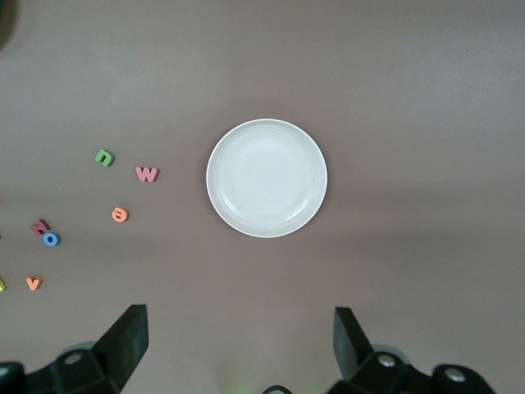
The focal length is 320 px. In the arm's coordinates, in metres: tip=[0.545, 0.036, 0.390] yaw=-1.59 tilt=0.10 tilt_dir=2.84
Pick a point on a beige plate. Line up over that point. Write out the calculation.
Beige plate: pixel (267, 178)
Going straight down, the gripper lands at: (262, 185)
Offset right in the image: about 0.009 m
Offset up in the image: about 0.012 m
Image right, in the arm's axes = (cos(yaw), sin(yaw)) = (cos(-1.59), sin(-1.59)) = (-0.019, -1.000)
Image up, in the arm's axes = (-sin(yaw), cos(yaw)) = (1.000, -0.019)
Move = offset right * image right + offset up * image up = 0.009 * (-0.019, -1.000) + 0.012 * (1.000, -0.019) = (0.012, -0.009) m
Target = tip + move = (0.545, 0.036) + (0.012, -0.009) = (0.557, 0.027) m
Length of the move = sqrt(0.012^2 + (-0.009)^2) = 0.015 m
Lined up already (within 0.02 m)? 0.015 < 0.02, so yes
